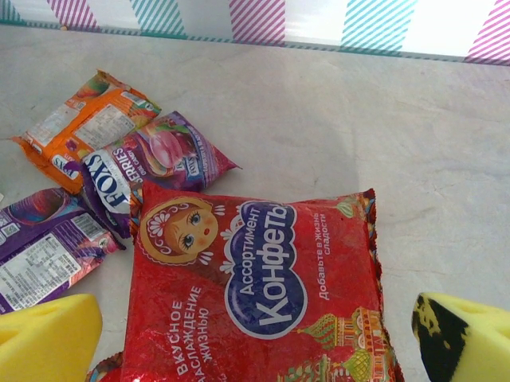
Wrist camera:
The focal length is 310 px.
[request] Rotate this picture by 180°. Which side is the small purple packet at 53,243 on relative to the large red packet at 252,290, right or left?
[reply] right
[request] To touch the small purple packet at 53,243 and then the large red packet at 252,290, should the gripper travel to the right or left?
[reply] right
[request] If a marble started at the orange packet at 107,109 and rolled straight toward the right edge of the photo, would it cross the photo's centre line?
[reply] yes
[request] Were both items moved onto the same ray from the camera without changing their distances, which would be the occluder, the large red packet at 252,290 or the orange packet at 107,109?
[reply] the large red packet
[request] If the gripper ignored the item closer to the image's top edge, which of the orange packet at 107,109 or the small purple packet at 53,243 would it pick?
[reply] the small purple packet
